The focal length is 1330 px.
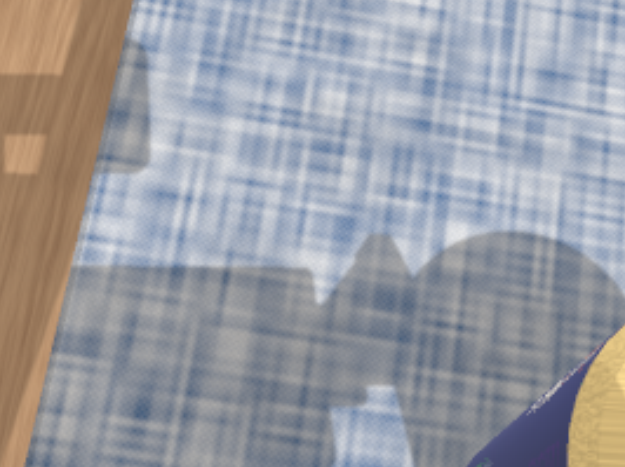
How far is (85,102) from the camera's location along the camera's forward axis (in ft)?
3.71

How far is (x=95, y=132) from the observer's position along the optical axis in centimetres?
112.2

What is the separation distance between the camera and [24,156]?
43.65 inches

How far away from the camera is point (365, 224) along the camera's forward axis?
35.9 cm
